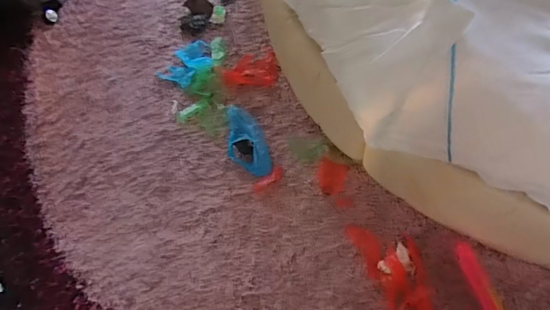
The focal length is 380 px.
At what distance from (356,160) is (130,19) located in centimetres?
104.6

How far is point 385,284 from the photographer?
105.1 centimetres

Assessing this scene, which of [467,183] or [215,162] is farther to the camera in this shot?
[215,162]

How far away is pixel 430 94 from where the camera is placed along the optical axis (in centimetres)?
74.3

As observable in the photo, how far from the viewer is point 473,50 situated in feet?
2.300

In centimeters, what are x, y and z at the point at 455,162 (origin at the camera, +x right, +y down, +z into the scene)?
(36.6, 1.6, 76.3)

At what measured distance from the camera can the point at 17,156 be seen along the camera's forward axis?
1.367 m

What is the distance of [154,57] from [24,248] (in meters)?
0.781

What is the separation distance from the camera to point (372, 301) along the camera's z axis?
3.492ft

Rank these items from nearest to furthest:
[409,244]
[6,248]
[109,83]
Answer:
[409,244]
[6,248]
[109,83]

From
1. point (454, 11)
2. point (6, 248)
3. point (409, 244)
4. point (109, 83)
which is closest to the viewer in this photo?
point (454, 11)

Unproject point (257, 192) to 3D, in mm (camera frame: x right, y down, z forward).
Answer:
(-54, 120, 1208)

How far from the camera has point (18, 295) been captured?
3.916 feet

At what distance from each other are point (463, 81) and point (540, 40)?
152 millimetres

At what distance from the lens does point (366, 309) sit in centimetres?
105.8

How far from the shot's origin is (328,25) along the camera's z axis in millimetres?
808

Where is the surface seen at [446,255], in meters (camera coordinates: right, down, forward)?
(0.490, 0.285, 1.070)

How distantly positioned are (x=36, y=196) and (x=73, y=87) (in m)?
0.411

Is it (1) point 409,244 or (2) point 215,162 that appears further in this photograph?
(2) point 215,162

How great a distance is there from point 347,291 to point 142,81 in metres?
1.020

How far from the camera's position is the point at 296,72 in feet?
3.683

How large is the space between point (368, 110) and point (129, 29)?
110.3 cm
